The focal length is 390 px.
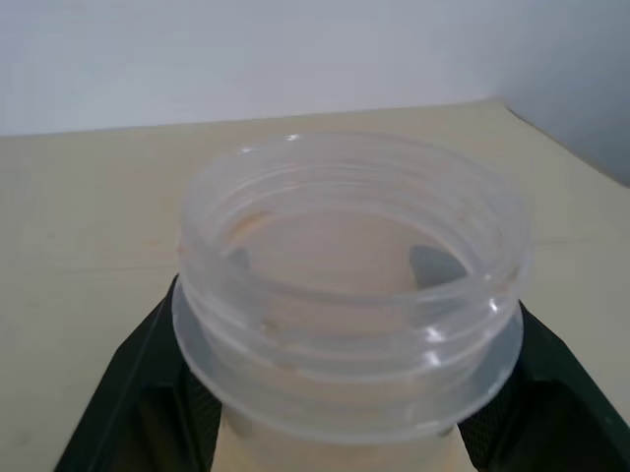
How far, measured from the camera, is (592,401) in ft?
0.199

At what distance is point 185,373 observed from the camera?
6.3 cm

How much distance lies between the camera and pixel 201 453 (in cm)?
6.8

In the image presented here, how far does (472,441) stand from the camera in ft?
0.233

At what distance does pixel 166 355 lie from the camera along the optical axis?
2.50 inches

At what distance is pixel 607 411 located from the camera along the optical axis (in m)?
0.060

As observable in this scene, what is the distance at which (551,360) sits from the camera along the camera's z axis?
6.6 cm

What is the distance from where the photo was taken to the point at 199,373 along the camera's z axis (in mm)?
66
